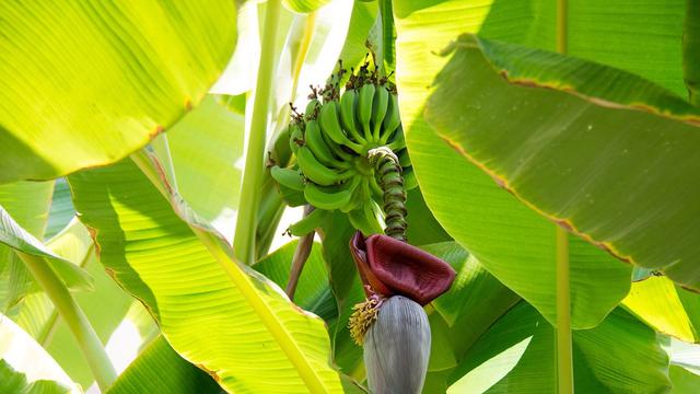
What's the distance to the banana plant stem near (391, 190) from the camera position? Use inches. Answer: ~104.1 in.
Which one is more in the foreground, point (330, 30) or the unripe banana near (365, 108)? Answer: The unripe banana near (365, 108).
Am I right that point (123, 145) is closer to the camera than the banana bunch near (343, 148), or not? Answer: Yep.
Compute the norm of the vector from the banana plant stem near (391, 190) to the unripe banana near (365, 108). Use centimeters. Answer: ~64.8 cm.
